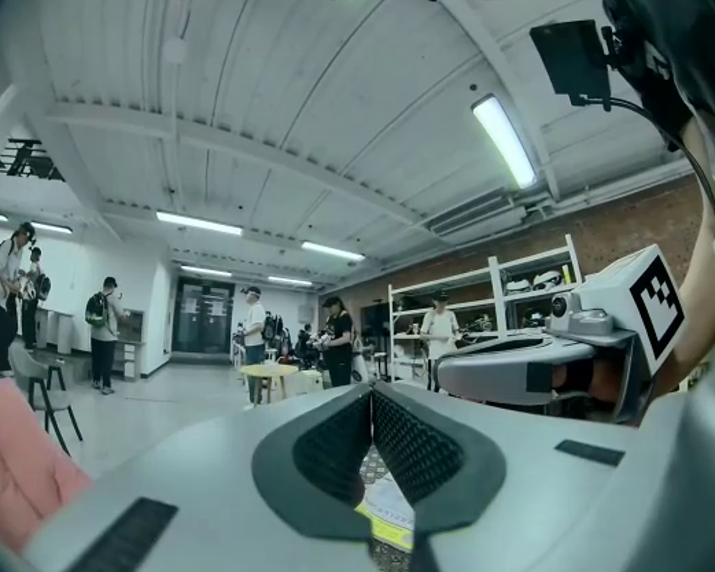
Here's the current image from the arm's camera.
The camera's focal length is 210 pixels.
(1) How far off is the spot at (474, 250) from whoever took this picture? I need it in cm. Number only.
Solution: 326.8
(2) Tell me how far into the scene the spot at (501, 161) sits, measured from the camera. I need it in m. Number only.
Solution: 1.885
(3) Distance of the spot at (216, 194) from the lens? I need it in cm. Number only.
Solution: 252.4
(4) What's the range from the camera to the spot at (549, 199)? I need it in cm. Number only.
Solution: 198.5
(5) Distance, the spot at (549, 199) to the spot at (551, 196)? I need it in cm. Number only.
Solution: 5.6
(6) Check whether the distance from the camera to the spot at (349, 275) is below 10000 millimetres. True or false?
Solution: True
